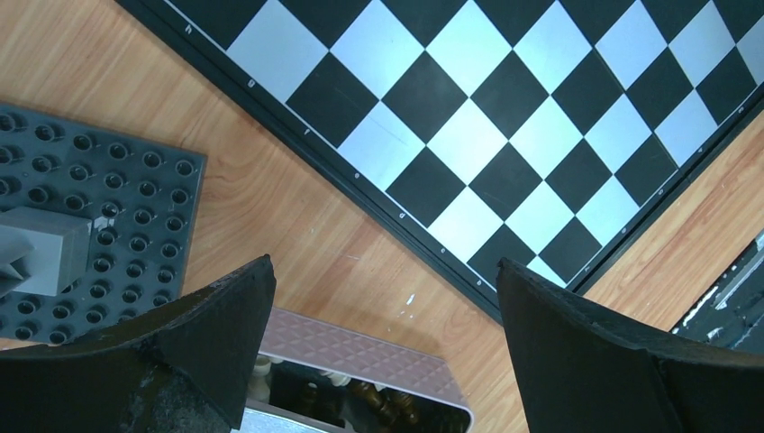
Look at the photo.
With respect to the gripper tips, the lateral displacement of the dark grey studded baseplate at 83,171 is 15.8 centimetres to the left.
Relative to the jaws, the side-to-side position of the black-and-silver checked chessboard at 507,121 is 7.0 centimetres to the right.
From the lens, the dark grey studded baseplate at 83,171 is about 20.0 centimetres away.
